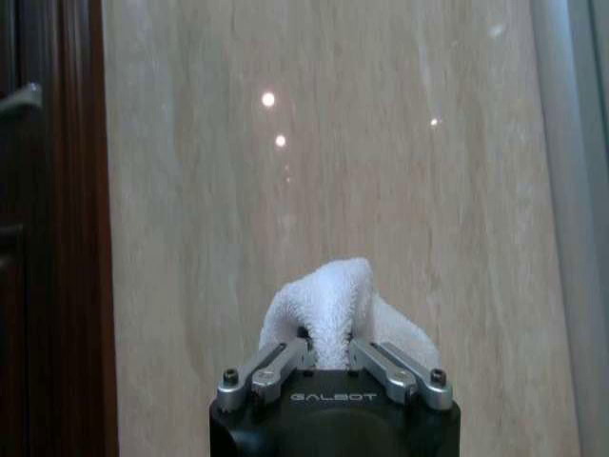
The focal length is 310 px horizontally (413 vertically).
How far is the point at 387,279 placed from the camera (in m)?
0.343

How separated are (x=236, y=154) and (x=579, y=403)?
430mm

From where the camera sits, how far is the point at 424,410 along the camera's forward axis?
4.84 inches

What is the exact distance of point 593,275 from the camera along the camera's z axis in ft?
1.031

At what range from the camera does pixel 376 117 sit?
1.159 ft

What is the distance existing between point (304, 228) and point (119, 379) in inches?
9.49

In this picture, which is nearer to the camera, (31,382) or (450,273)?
(450,273)

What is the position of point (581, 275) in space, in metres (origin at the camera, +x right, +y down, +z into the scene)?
(0.292, 0.033, 0.322)

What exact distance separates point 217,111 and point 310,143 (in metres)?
0.113

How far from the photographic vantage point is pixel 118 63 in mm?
358

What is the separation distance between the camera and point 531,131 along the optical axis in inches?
13.77

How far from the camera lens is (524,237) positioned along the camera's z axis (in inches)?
13.52

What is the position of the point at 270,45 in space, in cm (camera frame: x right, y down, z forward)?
(-4.4, -16.7, 36.0)

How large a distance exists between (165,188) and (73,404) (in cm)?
19.3

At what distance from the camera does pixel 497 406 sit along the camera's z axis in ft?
1.092

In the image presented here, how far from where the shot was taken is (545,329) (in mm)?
337

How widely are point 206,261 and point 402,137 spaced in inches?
9.76

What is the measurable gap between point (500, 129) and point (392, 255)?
0.168 meters

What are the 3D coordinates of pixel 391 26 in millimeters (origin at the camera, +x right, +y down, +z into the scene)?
(99, -184, 359)

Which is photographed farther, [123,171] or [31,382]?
[31,382]

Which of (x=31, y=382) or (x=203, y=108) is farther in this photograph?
(x=31, y=382)
